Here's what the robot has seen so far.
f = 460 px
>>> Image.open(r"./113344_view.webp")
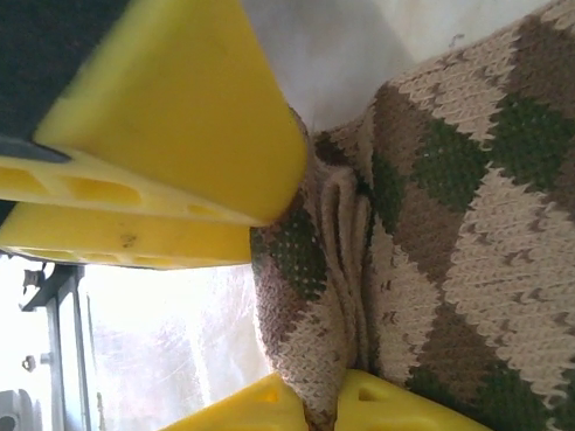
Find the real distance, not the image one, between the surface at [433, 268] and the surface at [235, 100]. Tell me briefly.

I'd say 4.4 centimetres.

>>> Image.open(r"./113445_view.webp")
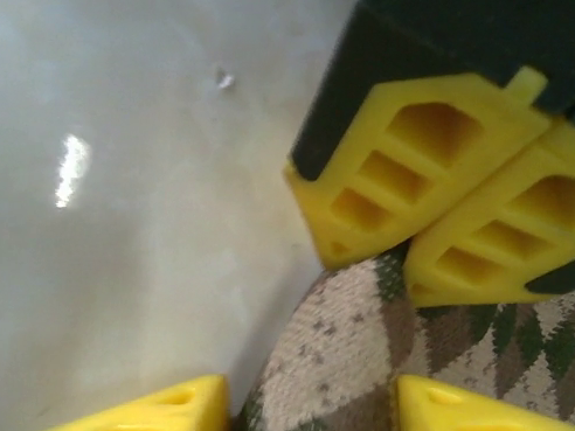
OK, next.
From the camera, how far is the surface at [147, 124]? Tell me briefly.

9.3 centimetres.

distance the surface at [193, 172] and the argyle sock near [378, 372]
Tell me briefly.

5.5 centimetres

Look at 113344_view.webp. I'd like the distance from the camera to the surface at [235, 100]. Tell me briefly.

The camera is 6.4 centimetres from the surface at [235, 100].

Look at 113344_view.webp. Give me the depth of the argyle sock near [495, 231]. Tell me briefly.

Roughly 7.1 centimetres.

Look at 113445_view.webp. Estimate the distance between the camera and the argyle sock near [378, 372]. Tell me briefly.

The depth is 8.9 centimetres.

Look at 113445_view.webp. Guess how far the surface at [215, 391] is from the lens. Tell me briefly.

Close to 8.2 centimetres.

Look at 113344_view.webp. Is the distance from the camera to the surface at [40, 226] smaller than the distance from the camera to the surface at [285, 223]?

no

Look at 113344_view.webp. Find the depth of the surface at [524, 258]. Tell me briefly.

Close to 6.8 centimetres.

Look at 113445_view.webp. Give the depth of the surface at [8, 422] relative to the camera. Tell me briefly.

Its depth is about 7.7 centimetres.

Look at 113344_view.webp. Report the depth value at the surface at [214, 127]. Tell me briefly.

Estimated at 6.1 centimetres.

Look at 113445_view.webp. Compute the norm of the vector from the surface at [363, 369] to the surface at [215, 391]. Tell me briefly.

About 2.9 centimetres apart.

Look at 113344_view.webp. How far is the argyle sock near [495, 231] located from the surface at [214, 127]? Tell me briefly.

4.6 centimetres or so.

